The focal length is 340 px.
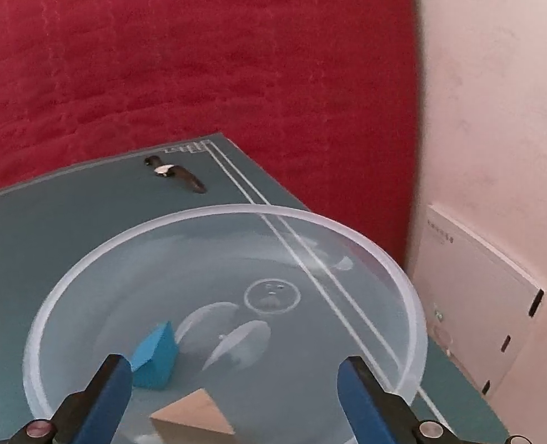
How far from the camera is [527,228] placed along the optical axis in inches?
21.49

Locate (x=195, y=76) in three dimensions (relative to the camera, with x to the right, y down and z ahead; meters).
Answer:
(-0.136, -0.274, 0.585)

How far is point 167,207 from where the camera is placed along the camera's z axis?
14.22 inches

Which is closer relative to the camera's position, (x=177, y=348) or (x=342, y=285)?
(x=177, y=348)

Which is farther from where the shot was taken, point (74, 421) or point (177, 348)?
point (177, 348)

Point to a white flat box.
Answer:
(481, 313)

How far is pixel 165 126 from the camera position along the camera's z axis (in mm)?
603

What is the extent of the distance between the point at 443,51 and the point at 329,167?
1.333 feet

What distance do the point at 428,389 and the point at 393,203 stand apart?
74.8cm

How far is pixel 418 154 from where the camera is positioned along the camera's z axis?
0.831 metres

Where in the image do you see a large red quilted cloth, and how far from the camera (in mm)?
(99, 57), 510 mm

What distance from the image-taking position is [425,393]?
6.07 inches

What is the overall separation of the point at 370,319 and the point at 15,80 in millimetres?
674

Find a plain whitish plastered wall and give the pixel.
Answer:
[536, 113]

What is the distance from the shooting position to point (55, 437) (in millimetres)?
55

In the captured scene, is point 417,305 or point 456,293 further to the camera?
point 456,293

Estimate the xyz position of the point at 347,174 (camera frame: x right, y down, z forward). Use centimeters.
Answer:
(16.9, -11.0, 77.0)

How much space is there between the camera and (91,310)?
20.0 cm

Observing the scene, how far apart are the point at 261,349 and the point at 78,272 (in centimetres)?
13.2

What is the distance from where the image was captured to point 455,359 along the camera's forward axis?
0.763 meters
